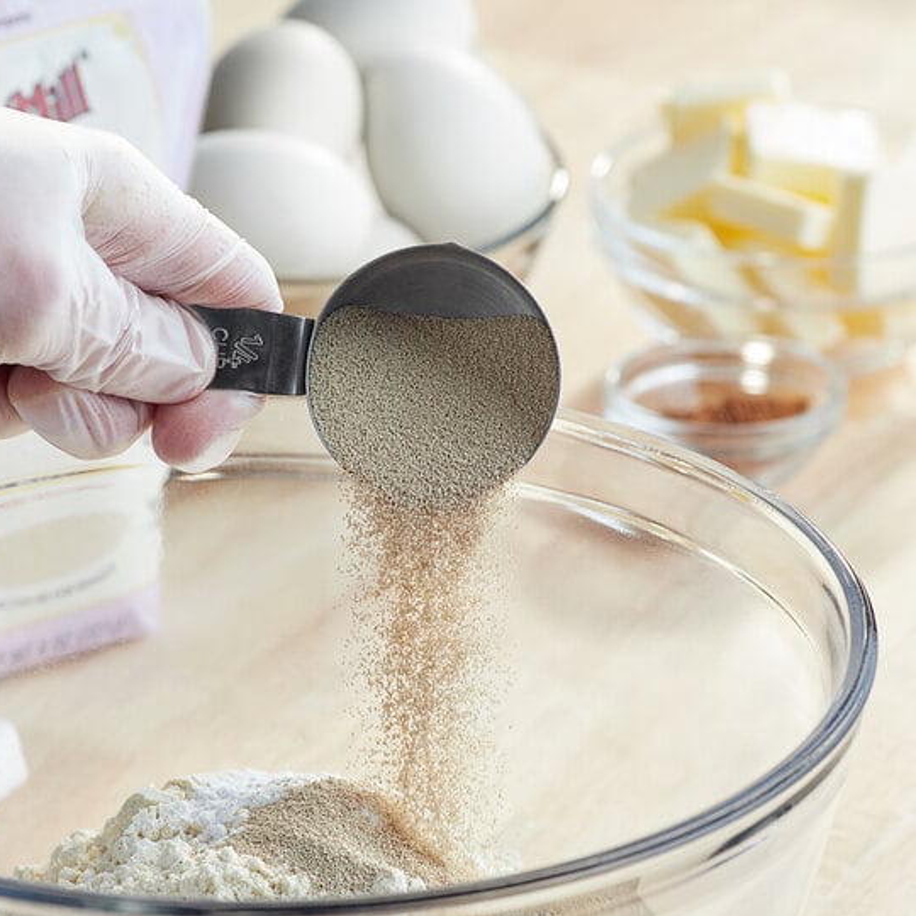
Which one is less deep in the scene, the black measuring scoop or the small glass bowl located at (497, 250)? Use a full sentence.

Between the black measuring scoop and the small glass bowl located at (497, 250), the lens is nearest to the black measuring scoop.

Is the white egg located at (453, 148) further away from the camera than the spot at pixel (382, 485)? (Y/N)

Y

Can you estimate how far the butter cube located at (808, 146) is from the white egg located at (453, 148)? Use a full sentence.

The vector from the white egg located at (453, 148) to the butter cube located at (808, 146) has a length of 10.9 cm.

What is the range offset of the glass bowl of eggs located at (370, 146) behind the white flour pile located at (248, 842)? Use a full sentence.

Along the viewing axis, the glass bowl of eggs located at (370, 146) lies beyond the white flour pile located at (248, 842) by 21.2 cm.

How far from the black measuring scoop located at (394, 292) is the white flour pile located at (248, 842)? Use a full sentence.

The black measuring scoop located at (394, 292) lies at a distance from the white flour pile located at (248, 842) of about 10.8 cm.

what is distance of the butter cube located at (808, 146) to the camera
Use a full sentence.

Relative to the camera, the butter cube located at (808, 146) sits at a depth of 71.3 cm.

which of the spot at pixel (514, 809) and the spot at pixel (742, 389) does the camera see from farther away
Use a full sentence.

From the camera's viewpoint, the farther of the spot at pixel (514, 809) and the spot at pixel (742, 389) is the spot at pixel (742, 389).

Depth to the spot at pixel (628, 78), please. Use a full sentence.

Looking through the camera, the spot at pixel (628, 78) is about 87.4 cm away.

